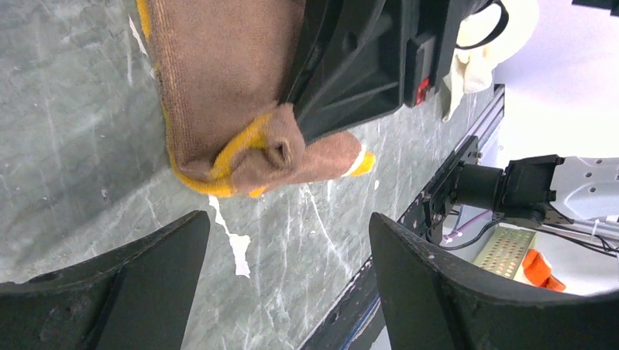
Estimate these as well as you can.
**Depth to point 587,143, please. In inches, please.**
25.2

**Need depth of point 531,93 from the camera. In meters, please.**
0.655

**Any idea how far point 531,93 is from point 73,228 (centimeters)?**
76.1

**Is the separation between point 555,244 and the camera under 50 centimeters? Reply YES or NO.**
NO

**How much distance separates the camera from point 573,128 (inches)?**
25.2

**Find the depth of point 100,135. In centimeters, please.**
15.1

